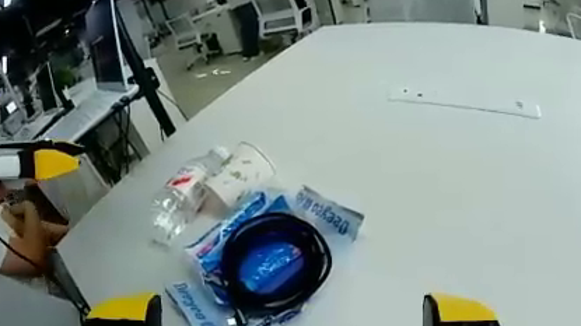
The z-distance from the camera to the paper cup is 382 millimetres.
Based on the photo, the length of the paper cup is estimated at 84 millimetres.
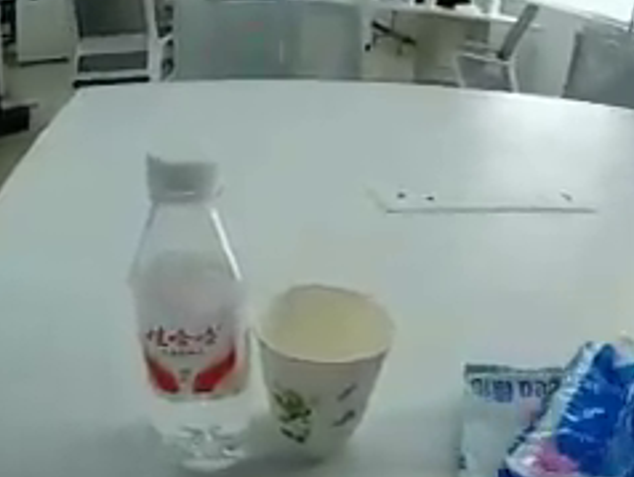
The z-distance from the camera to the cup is 315 millimetres.
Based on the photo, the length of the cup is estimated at 96 millimetres.
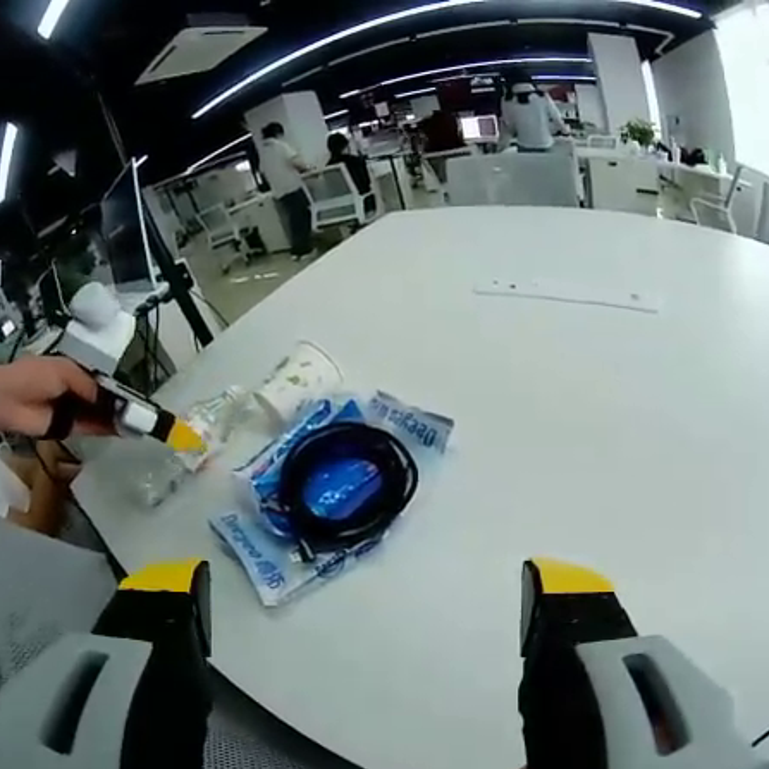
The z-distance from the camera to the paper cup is 379 millimetres.
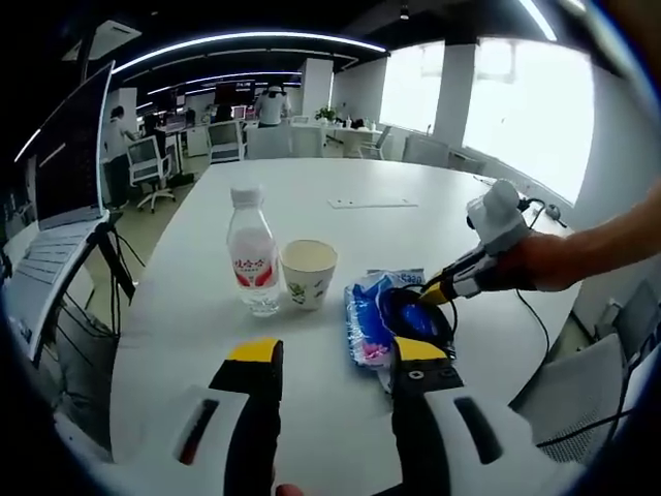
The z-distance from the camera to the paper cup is 294 millimetres.
